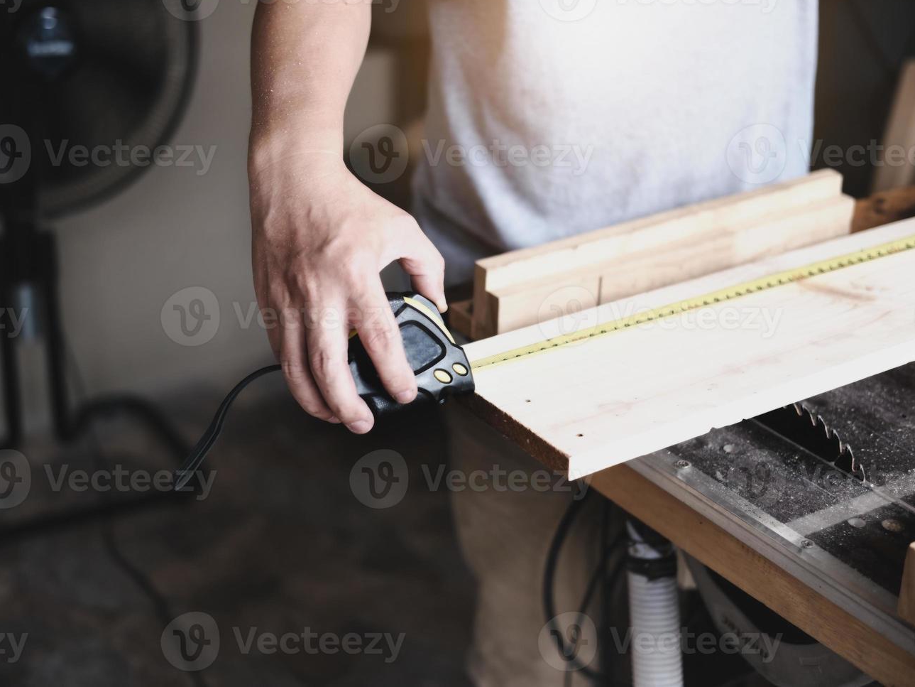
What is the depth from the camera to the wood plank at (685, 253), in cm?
100.3
